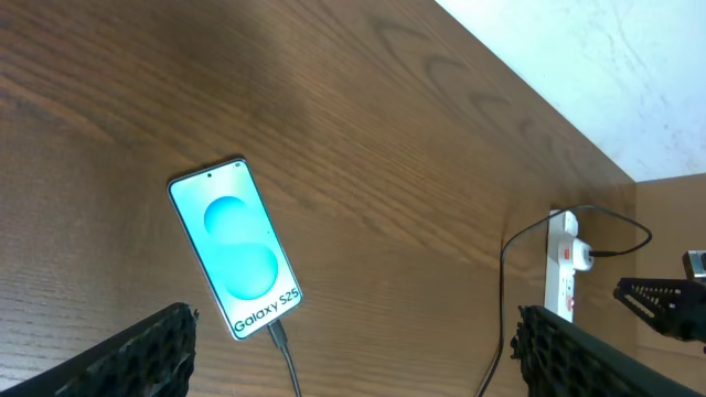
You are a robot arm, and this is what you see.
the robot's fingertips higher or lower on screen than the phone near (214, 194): lower
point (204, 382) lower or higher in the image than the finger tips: lower
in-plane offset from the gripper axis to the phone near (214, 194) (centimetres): 11.8 left, 5.6 down
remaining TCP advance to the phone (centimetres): 19.9
